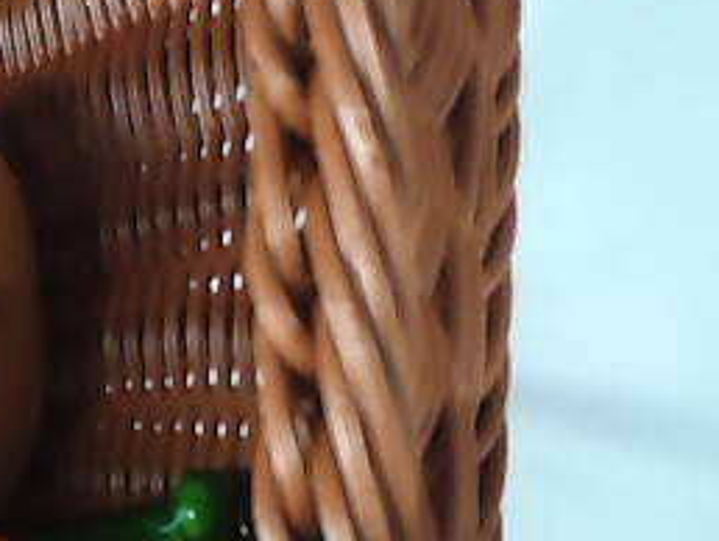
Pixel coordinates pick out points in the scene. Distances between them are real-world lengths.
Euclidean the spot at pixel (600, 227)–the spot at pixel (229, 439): 157 millimeters
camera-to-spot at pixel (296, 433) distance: 106 millimeters
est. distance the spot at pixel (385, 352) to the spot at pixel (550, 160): 249 millimeters
